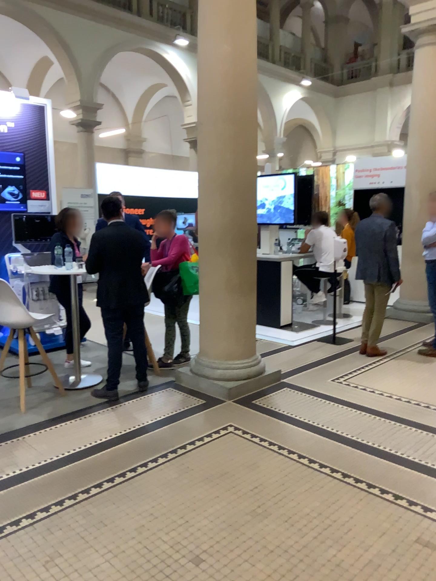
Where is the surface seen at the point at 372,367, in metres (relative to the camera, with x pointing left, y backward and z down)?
(-1.54, -4.84, 0.79)

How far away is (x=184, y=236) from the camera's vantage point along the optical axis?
4.87 m

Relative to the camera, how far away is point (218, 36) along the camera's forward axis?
152 inches

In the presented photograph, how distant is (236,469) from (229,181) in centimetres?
227

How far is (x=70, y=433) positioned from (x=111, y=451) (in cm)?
45

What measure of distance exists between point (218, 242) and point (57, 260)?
161 centimetres

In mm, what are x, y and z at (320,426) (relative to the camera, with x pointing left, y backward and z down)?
(-741, -3516, 1009)

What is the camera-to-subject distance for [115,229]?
3.95 meters

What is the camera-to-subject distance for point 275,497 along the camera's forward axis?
8.69ft

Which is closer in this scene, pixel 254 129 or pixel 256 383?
pixel 254 129

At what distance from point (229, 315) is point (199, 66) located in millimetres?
2106

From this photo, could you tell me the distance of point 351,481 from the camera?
280 centimetres

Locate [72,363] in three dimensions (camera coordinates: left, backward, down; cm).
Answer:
(148, -485, 75)

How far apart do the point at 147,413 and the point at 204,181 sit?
1968mm

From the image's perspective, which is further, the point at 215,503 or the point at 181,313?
the point at 181,313

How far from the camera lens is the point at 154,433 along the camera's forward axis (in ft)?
11.2

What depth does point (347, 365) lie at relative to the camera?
4910mm

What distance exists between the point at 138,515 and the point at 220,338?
6.40 feet

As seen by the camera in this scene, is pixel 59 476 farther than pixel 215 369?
No

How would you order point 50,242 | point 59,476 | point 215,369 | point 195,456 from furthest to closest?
point 50,242
point 215,369
point 195,456
point 59,476

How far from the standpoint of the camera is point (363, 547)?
2248 millimetres

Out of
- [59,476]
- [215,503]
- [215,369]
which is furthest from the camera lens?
[215,369]

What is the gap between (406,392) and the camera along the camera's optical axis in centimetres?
418
